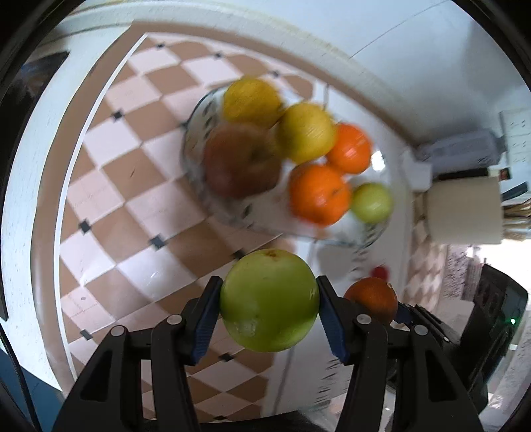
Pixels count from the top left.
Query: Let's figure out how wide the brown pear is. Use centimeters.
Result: 6.2
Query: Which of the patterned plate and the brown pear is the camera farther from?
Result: patterned plate
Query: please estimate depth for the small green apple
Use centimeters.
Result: 20.7
